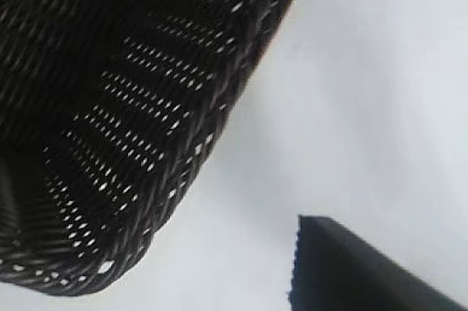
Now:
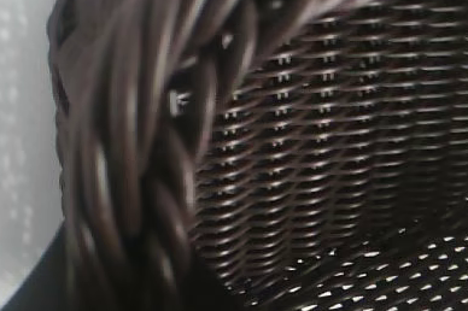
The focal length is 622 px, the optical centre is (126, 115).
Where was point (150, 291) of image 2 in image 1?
moved
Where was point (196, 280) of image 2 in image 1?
on the gripper
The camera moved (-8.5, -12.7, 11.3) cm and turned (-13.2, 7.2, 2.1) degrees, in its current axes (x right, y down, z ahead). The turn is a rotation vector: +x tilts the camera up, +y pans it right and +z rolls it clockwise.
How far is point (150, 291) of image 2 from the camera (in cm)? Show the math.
Same point in image 1: it moved, so can't triangulate
Depth ≈ 8.0 cm
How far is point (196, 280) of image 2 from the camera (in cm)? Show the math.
Same point in image 1: it moves with the camera, so can't triangulate
Depth ≈ 9.1 cm
